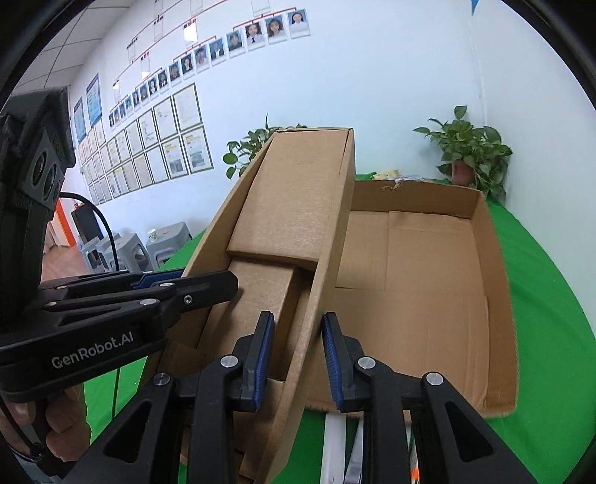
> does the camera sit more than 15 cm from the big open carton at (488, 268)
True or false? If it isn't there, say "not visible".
True
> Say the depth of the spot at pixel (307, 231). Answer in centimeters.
About 15.3 cm.
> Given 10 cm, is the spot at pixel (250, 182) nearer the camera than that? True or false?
False
